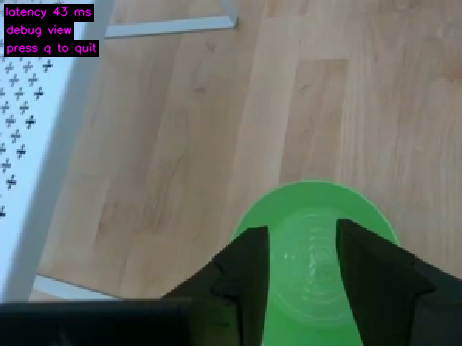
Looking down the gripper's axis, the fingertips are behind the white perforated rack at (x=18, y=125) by 0.06 metres.
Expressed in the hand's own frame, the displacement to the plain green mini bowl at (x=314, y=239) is 0.02 metres to the right, 0.08 metres down and 0.12 metres forward.
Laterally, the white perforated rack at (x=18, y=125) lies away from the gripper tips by 0.14 metres to the left.
